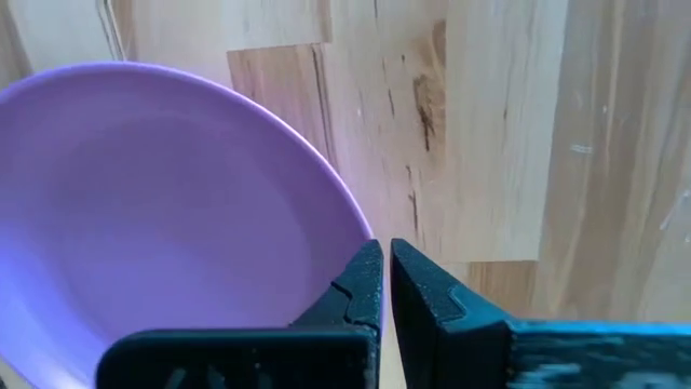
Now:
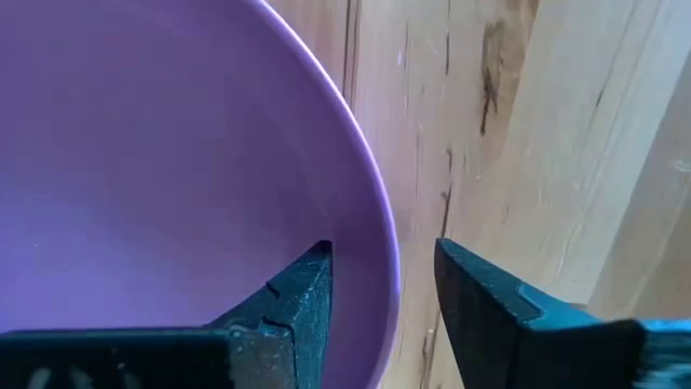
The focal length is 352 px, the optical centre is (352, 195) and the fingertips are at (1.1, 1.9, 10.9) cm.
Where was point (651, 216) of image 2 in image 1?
[567, 187]
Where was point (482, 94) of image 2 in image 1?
[421, 124]
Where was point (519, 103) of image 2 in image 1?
[449, 125]
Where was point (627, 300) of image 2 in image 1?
[567, 251]
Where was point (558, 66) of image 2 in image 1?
[471, 96]
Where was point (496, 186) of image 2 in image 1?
[446, 185]
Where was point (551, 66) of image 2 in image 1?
[465, 97]
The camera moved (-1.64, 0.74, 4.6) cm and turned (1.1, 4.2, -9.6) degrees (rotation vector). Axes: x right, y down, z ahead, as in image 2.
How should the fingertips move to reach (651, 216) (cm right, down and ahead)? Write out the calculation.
Same point in image 1: (567, 187)
Lens distortion: small
With the camera's turn undone = (567, 187) rotated by (-1.1, -4.2, 9.6) degrees = (531, 226)
Disparity in x = 531 - 651 = -120 px
Pixels from centre = 531 - 352 = 179 px
Depth = (focal length · move right - pixels from centre · move ahead) / disparity = (352 · (-1.64) - 179 · 4.6) / (-120) = (-577.28 - 823.4) / (-120) = -1400.68 / (-120) = 11.7 cm
Right of the camera ≈ 10.1 cm
Down from the camera ≈ 0.7 cm
Offset = (right, down, depth) - fingertips = (10.1, 0.7, 11.7) - (1.1, 1.9, 10.9) = (9.0, -1.2, 0.8) cm
Between the fingers? no
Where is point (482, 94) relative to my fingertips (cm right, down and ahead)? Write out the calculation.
Same point in image 1: (421, 124)
Lens distortion: small
With the camera's turn undone = (421, 124) rotated by (-1.1, -4.2, 9.6) degrees = (405, 142)
Disparity in x = 405 - 482 = -77 px
Pixels from centre = 405 - 352 = 53 px
Depth = (focal length · move right - pixels from centre · move ahead) / disparity = (352 · (-1.64) - 53 · 4.6) / (-77) = (-577.28 - 243.8) / (-77) = -821.08 / (-77) = 10.7 cm
Right of the camera = (x - centre x) · depth / focal length = (482 - 352) · 10.7 / 352 = 4.0 cm
Down from the camera = (y - centre y) · depth / focal length = (94 - 195) · 10.7 / 352 = -3.1 cm
Offset = (right, down, depth) - fingertips = (4.0, -3.1, 10.7) - (1.1, 1.9, 10.9) = (2.9, -5.0, -0.2) cm
Between the fingers? no
